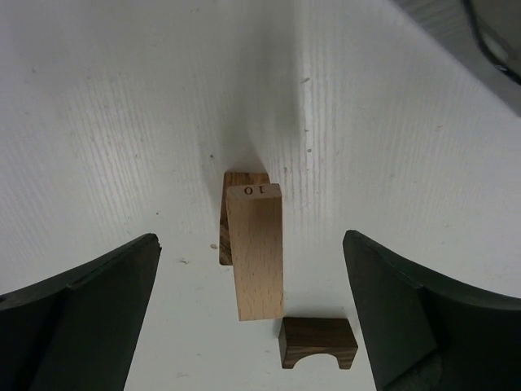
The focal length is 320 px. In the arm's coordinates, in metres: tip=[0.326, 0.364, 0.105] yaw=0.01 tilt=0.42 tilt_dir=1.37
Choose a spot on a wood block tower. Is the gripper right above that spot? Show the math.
Wood block tower: at (254, 245)
Where the gripper would land: (250, 239)
Gap right in the picture ≈ 0.002 m
Gap up in the picture ≈ -0.003 m
Picture right, in the arm's axes = (cos(yaw), sin(yaw)) = (cos(0.01), sin(0.01)) = (1.000, 0.010)
Picture up, in the arm's axes = (-sin(yaw), cos(yaw)) = (-0.010, 1.000)
Move = gap right · picture right + gap up · picture up = 0.002 · (1.000, 0.010) + (-0.003) · (-0.010, 1.000) = (0.002, -0.003) m
New position = tip + move = (0.326, 0.364) + (0.002, -0.003) = (0.328, 0.361) m
Length of the move = √(0.002² + (-0.003)²) = 0.004 m
Lined up (within 0.02 m)? 0.004 < 0.02, so yes
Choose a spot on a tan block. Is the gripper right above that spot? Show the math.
Tan block: at (259, 278)
Where the gripper would land: (250, 239)
Gap right in the picture ≈ 0.004 m
Gap up in the picture ≈ -0.023 m
Picture right, in the arm's axes = (cos(yaw), sin(yaw)) = (cos(0.01), sin(0.01)) = (1.000, 0.010)
Picture up, in the arm's axes = (-sin(yaw), cos(yaw)) = (-0.010, 1.000)
Move = gap right · picture right + gap up · picture up = 0.004 · (1.000, 0.010) + (-0.023) · (-0.010, 1.000) = (0.004, -0.023) m
New position = tip + move = (0.326, 0.364) + (0.004, -0.023) = (0.330, 0.341) m
Length of the move = √(0.004² + (-0.023)²) = 0.023 m
Lined up (within 0.02 m)? 0.023 ≥ 0.02, so no
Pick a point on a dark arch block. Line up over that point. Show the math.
Dark arch block: at (317, 343)
Where the gripper would land: (250, 239)
Gap right in the picture ≈ 0.055 m
Gap up in the picture ≈ -0.139 m
Picture right, in the arm's axes = (cos(yaw), sin(yaw)) = (cos(0.01), sin(0.01)) = (1.000, 0.010)
Picture up, in the arm's axes = (-sin(yaw), cos(yaw)) = (-0.010, 1.000)
Move = gap right · picture right + gap up · picture up = 0.055 · (1.000, 0.010) + (-0.139) · (-0.010, 1.000) = (0.056, -0.138) m
New position = tip + move = (0.326, 0.364) + (0.056, -0.138) = (0.382, 0.226) m
Length of the move = √(0.056² + (-0.138)²) = 0.149 m
Already lined up (within 0.02 m)? 0.149 ≥ 0.02, so no
